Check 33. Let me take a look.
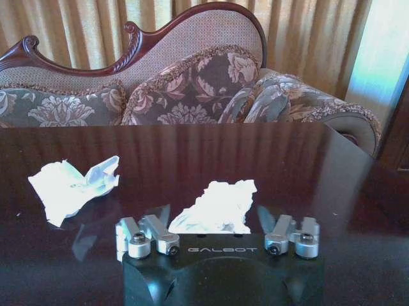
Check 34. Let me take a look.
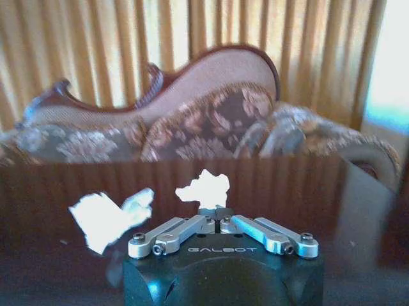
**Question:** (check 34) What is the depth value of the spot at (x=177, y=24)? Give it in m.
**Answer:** About 1.92 m from the camera.

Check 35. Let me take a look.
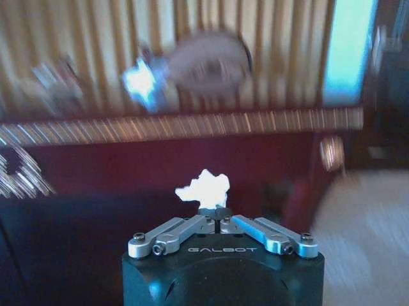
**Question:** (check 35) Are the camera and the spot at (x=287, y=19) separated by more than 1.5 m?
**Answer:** yep

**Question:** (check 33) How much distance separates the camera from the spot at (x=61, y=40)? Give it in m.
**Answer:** That's 1.87 m.

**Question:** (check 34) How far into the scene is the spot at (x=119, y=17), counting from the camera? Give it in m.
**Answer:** Somewhere near 1.90 m.

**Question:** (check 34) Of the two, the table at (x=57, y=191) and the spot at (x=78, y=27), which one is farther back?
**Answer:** The spot at (x=78, y=27), I'd say.

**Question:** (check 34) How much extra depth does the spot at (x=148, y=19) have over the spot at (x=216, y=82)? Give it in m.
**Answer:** Approximately 0.40 m.

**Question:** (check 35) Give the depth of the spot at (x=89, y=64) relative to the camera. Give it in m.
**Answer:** Roughly 2.30 m from the viewpoint.

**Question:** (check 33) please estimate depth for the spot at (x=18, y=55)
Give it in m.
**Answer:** Somewhere near 1.41 m.

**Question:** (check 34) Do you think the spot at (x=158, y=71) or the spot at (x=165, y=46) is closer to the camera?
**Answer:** The spot at (x=158, y=71) is closer.

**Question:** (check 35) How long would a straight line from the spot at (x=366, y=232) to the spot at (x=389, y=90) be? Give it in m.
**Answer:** I get 1.05 m.

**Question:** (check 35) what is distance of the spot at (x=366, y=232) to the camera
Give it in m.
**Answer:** The camera is 1.30 m from the spot at (x=366, y=232).

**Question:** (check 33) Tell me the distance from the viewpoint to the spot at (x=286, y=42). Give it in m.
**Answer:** The camera is 2.09 m from the spot at (x=286, y=42).

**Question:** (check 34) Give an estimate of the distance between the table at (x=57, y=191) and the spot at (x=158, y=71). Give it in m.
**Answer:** roughly 1.33 m

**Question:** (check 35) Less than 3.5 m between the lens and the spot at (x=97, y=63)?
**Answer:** yep

